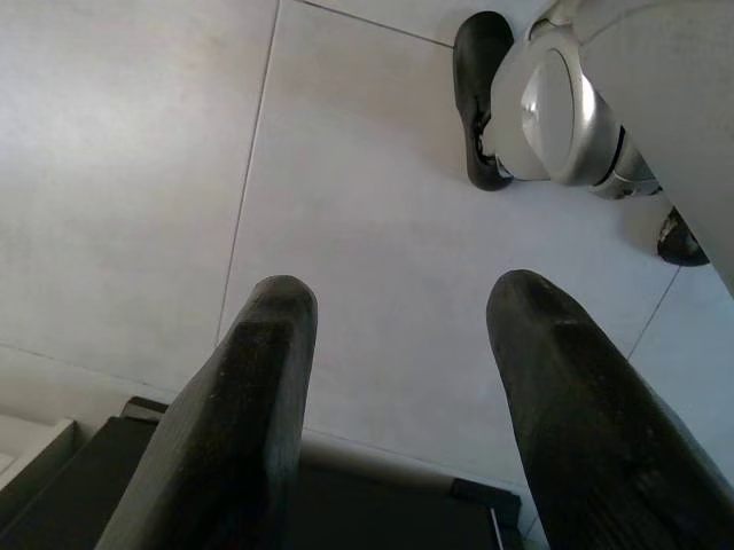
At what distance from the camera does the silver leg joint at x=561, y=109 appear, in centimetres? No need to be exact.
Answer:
23
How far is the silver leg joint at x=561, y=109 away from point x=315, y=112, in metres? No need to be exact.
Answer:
0.40
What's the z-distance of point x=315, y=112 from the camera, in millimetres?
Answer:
575
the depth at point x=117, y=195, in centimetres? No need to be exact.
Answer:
62
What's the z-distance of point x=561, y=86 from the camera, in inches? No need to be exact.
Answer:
9
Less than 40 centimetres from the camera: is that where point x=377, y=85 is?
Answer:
no
